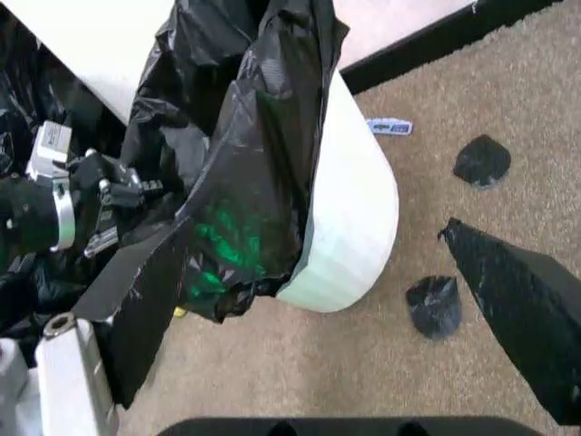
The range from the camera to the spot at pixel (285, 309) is 497 mm.
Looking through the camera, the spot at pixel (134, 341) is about 79 mm away.
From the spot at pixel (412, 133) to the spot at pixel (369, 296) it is 221 mm.
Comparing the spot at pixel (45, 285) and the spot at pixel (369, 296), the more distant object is the spot at pixel (45, 285).
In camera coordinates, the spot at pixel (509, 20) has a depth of 454 mm.
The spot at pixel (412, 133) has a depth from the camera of 489 mm.
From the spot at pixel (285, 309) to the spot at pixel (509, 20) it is 495 mm.
